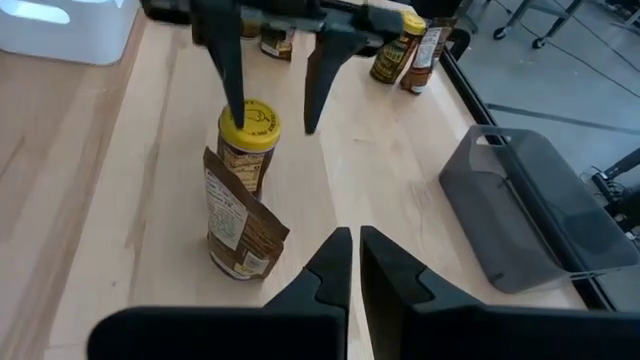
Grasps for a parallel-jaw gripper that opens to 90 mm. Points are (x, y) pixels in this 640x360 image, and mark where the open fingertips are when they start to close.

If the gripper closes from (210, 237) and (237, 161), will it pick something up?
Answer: Yes

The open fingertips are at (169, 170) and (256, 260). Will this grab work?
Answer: No

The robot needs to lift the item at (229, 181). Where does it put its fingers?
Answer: [[199, 170], [288, 255]]

